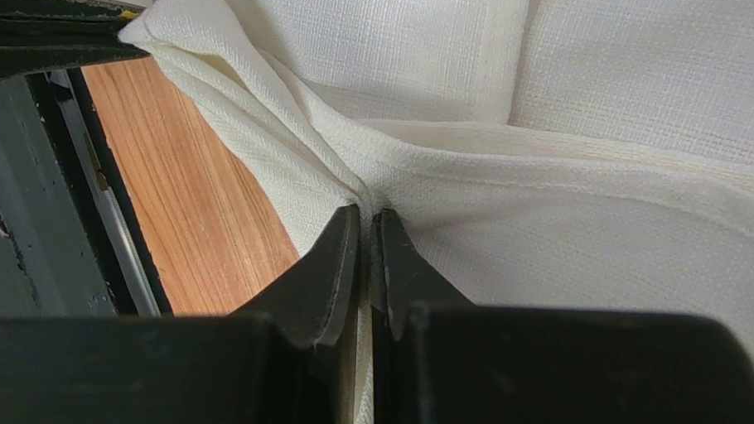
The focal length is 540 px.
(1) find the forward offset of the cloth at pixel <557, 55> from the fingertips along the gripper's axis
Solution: about 1.6 centimetres
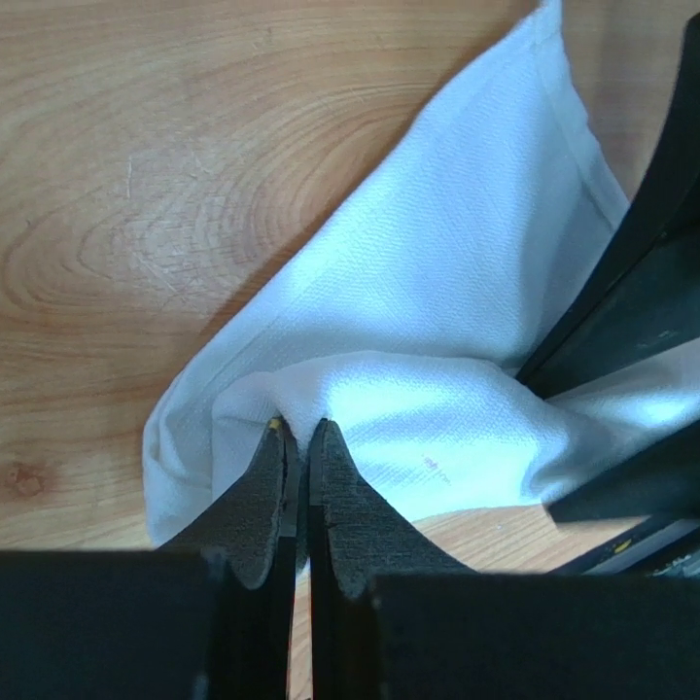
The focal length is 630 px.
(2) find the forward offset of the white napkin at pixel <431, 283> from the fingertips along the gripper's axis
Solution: about 5.4 centimetres
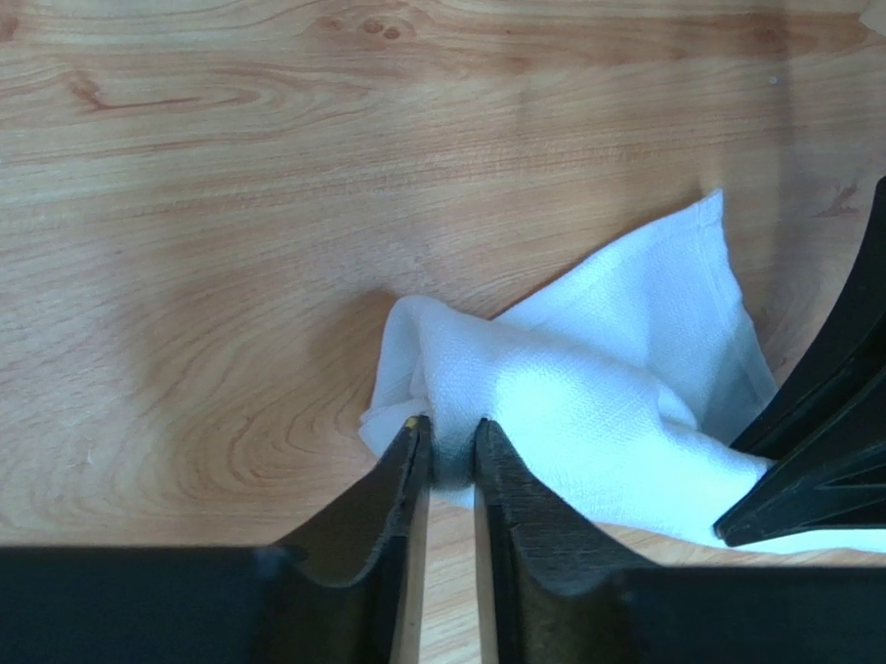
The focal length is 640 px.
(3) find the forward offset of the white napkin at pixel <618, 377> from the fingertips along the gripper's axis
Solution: about 3.2 centimetres
